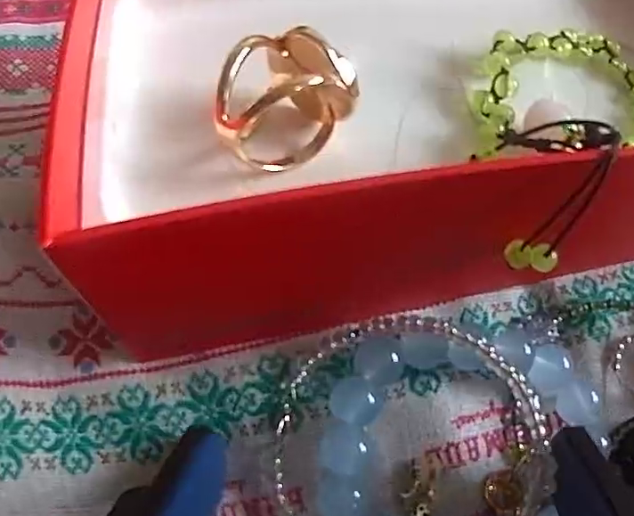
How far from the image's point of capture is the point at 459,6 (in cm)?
13.4

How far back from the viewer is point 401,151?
11.3 cm

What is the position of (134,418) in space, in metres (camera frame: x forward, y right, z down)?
(0.118, -0.043, 0.036)

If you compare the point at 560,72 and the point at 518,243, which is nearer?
the point at 518,243

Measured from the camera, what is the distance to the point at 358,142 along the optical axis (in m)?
0.11

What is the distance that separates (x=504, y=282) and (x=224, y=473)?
81 millimetres

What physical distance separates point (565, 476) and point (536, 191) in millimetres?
57

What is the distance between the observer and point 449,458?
117mm

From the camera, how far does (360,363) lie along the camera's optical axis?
0.414 ft

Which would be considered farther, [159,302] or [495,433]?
[495,433]

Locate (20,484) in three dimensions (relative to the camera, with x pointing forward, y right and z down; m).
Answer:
(0.102, -0.068, 0.048)

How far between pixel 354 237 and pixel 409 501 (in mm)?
62

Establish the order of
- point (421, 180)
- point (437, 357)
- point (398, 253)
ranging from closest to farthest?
point (421, 180) → point (398, 253) → point (437, 357)

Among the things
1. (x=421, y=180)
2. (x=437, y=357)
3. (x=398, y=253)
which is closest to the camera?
(x=421, y=180)

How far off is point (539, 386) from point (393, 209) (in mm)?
68

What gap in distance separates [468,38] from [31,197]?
4.85 inches

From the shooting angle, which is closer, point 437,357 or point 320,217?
point 320,217

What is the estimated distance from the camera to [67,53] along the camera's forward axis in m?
0.10

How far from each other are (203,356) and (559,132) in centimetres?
9.4

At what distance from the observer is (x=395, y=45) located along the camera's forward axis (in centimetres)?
12.7

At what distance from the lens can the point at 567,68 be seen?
12.9 cm

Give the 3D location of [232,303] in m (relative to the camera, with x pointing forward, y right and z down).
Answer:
(0.107, -0.017, 0.009)

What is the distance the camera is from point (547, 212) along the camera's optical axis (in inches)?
3.88
